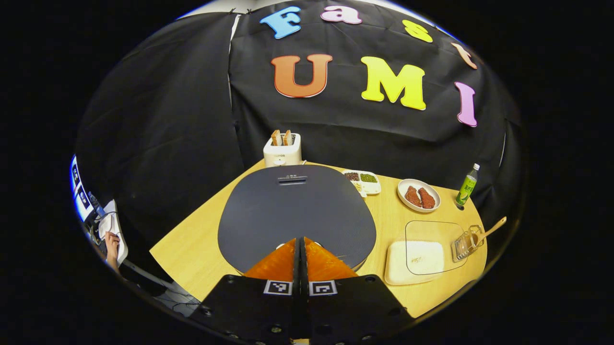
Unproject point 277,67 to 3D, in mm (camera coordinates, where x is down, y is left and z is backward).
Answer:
(-615, 144, -579)

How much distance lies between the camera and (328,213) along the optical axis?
0.195 metres

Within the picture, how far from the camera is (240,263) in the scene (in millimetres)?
136

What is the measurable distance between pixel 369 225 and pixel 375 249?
19.4cm

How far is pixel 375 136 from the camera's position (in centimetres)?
66.3

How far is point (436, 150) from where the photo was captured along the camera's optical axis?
0.585 m

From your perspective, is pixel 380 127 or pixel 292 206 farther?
pixel 380 127

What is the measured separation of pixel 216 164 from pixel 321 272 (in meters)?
0.916

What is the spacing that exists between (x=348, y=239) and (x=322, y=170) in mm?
148

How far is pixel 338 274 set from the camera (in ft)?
0.261

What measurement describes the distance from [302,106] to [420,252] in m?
0.777

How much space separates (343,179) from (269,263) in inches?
7.53

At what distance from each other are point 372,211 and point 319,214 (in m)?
0.302

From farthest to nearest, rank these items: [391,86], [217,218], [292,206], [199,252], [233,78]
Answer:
1. [233,78]
2. [391,86]
3. [217,218]
4. [199,252]
5. [292,206]

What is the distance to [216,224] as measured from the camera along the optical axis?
0.364 metres

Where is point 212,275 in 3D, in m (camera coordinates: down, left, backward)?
(0.255, 0.211, -0.220)

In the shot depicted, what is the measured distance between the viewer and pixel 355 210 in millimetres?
198

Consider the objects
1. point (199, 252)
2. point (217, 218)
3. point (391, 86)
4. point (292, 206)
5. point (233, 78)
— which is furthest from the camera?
point (233, 78)

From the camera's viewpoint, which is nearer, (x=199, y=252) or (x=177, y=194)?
(x=199, y=252)

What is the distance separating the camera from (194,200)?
738mm

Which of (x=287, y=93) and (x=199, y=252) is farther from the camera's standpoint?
(x=287, y=93)

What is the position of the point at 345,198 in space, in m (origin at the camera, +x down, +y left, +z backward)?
(0.038, -0.058, -0.217)

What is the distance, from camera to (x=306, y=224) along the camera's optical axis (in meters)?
0.182
